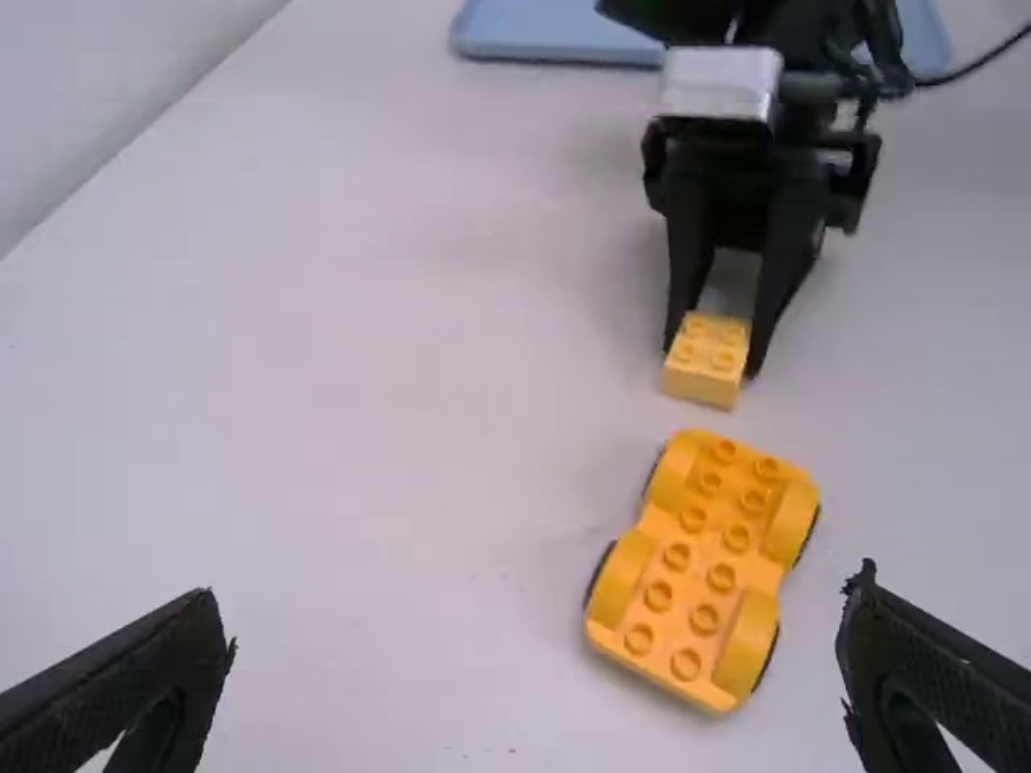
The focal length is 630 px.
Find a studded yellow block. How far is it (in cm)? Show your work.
Pixel: (682, 603)
Edges: (632, 528), (777, 601)
Size in the image = √((777 − 632)² + (601 − 528)²) = 162 px
Physical size ≈ 5.2 cm
Distance = focal length × physical size ÷ size in the image = 630 × 5.2 ÷ 162 = 20.2 cm
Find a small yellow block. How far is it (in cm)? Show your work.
Pixel: (703, 366)
Edges: (696, 400), (715, 315)
Size in the image = √((715 − 696)² + (400 − 315)²) = 87 px
Physical size ≈ 4.0 cm
Distance = focal length × physical size ÷ size in the image = 630 × 4.0 ÷ 87 = 29.0 cm
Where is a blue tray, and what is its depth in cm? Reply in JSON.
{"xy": [524, 31], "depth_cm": 52.6}
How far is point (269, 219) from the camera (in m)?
0.386
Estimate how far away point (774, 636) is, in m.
0.194
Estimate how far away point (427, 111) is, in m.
0.456
